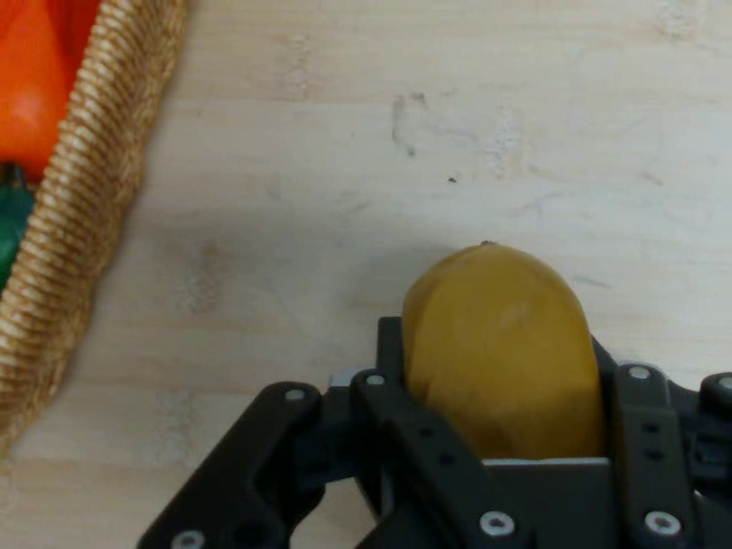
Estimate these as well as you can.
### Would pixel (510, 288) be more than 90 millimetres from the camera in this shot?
yes

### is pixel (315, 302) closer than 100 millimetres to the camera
no

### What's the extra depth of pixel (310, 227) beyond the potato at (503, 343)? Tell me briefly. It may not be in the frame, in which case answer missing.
by 74 millimetres

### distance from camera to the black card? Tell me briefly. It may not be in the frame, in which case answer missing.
missing

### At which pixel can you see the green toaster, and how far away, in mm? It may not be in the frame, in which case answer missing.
missing

